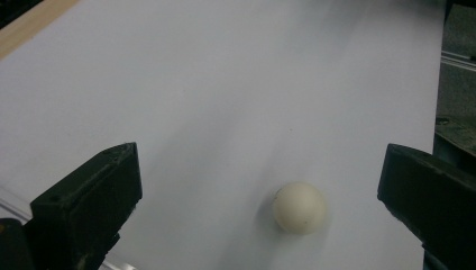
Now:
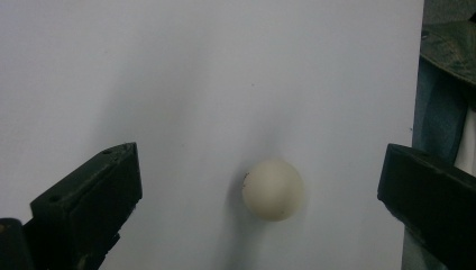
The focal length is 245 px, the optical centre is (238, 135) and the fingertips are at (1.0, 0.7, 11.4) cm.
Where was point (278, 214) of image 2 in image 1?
[302, 224]
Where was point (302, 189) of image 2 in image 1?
[324, 211]
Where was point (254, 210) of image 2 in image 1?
[281, 219]
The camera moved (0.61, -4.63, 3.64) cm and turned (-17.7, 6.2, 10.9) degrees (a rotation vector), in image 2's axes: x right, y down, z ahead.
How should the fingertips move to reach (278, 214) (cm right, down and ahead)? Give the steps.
Same point in image 1: (302, 224)
Lens distortion: small
Corrected for the turn = (302, 224) rotated by (17.7, -6.2, -10.9) degrees = (279, 134)
Shift in y = 134 - 214 = -80 px
Pixels from centre = 134 - 135 = -1 px
Depth = (focal length · move down - pixels from centre · move ahead) / shift = (245 · (-4.63) - (-1) · 3.64) / (-80) = (-1134.35 - (-3.64)) / (-80) = -1130.71 / (-80) = 14.1 cm
Right of the camera = (x - centre x) · depth / focal length = (278 - 238) · 14.1 / 245 = 2.3 cm
Down from the camera = (y - centre y) · depth / focal length = (214 - 135) · 14.1 / 245 = 4.5 cm
Offset = (right, down, depth) - fingertips = (2.3, 4.5, 14.1) - (1.0, 0.7, 11.4) = (1.3, 3.8, 2.7) cm
Would closing now pinch that exact spot? no
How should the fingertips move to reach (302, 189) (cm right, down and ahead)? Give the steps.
Same point in image 1: (324, 211)
Lens distortion: small
Corrected for the turn = (324, 211) rotated by (17.7, -6.2, -10.9) degrees = (298, 118)
Shift in y = 118 - 189 = -71 px
Pixels from centre = 118 - 135 = -17 px
Depth = (focal length · move down - pixels from centre · move ahead) / shift = (245 · (-4.63) - (-17) · 3.64) / (-71) = (-1134.35 - (-61.88)) / (-71) = -1072.47 / (-71) = 15.1 cm
Right of the camera = (x - centre x) · depth / focal length = (302 - 238) · 15.1 / 245 = 3.9 cm
Down from the camera = (y - centre y) · depth / focal length = (189 - 135) · 15.1 / 245 = 3.3 cm
Offset = (right, down, depth) - fingertips = (3.9, 3.3, 15.1) - (1.0, 0.7, 11.4) = (2.9, 2.6, 3.7) cm
Would closing now pinch that exact spot? no
